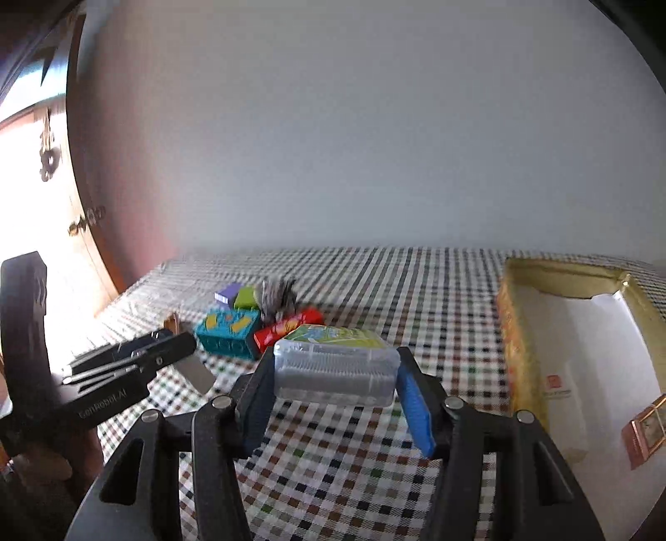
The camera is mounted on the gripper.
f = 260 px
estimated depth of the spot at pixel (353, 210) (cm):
39.9
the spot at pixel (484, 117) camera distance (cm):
25.6
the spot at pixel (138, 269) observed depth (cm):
70.3
